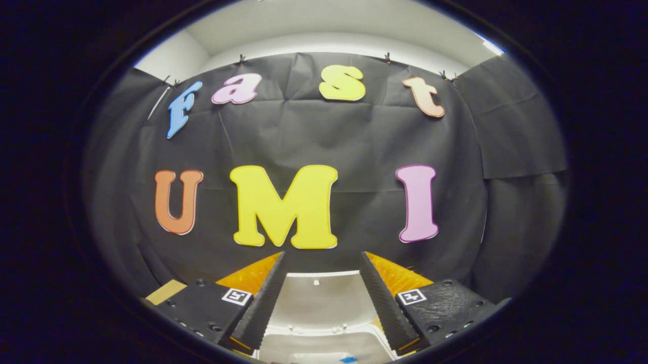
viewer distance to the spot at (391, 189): 49 cm.
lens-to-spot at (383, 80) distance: 54 cm.
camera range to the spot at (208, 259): 42 cm.
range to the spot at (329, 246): 47 cm.
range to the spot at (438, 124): 51 cm.
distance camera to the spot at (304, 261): 47 cm.
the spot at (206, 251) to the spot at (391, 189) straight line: 69 cm.
